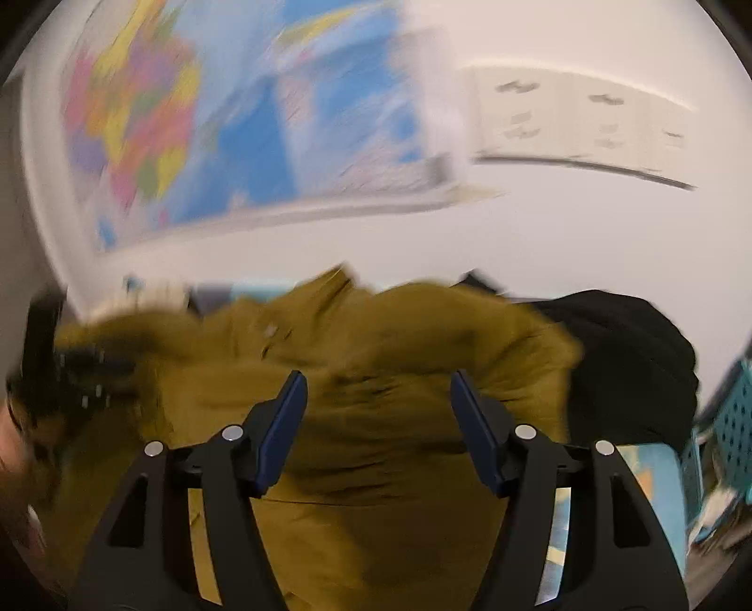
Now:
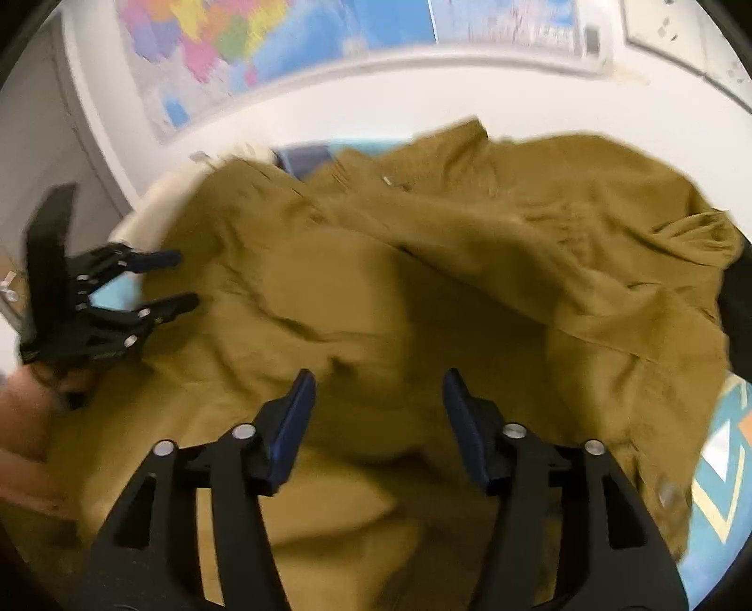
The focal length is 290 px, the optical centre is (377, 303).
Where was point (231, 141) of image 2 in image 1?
[152, 273]
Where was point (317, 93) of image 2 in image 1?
[215, 242]
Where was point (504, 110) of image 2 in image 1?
[360, 255]
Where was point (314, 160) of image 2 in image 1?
[216, 303]
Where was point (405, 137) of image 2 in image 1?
[285, 285]
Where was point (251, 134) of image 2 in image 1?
[167, 270]
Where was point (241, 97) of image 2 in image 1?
[158, 233]
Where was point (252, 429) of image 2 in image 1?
on the gripper
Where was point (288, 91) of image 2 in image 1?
[193, 236]
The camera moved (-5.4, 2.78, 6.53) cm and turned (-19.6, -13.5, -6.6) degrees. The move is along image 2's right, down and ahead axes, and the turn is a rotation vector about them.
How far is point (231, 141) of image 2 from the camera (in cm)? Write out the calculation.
Match in image 1: (152, 273)
Lens distortion: too large to triangulate
Depth ≈ 42.1 cm
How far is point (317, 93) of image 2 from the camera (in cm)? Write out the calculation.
Match in image 1: (215, 242)
Lens distortion: too large to triangulate
Depth ≈ 28.6 cm
